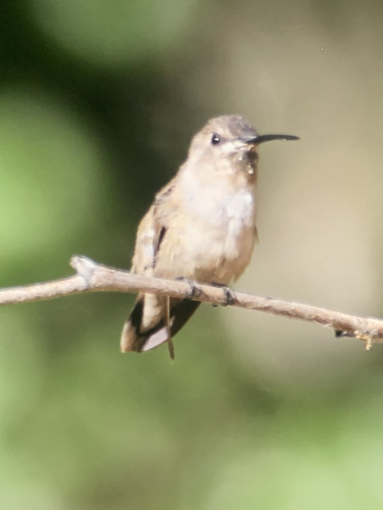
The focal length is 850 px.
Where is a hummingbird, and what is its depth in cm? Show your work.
Pixel: (198, 227)
Edges: (138, 351), (245, 120)
Size in the image = √((245 − 138)² + (351 − 120)²) = 255 px
True size ≈ 7.6 cm
Depth = focal length × true size / size in the image = 850 × 7.6 / 255 = 25.3 cm
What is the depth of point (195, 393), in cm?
27.2
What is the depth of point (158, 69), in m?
0.261
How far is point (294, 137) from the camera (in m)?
0.265
